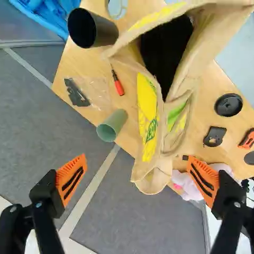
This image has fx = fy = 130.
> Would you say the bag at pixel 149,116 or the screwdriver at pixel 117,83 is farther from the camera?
The screwdriver is further away.
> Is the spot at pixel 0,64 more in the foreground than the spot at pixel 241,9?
No.
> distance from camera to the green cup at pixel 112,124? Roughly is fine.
Somewhere near 50 cm.
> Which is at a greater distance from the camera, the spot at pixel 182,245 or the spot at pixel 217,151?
The spot at pixel 182,245 is more distant.
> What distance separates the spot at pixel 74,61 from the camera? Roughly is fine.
60 cm.
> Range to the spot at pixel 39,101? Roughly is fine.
It's roughly 69 cm from the lens.
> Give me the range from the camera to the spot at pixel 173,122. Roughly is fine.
Maybe 39 cm.
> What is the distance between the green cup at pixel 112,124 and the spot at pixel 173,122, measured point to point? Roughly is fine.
The distance is about 24 cm.
